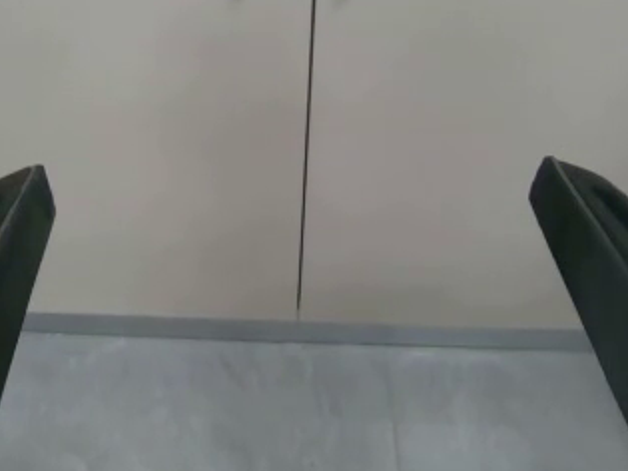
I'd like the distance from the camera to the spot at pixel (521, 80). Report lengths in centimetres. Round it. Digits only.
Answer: 55
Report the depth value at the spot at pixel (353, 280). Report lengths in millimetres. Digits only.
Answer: 728
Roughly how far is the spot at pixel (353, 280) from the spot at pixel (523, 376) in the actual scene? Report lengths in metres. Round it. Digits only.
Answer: 0.30
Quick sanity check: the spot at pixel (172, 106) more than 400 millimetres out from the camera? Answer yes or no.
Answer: yes
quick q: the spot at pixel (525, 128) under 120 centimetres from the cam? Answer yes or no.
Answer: yes
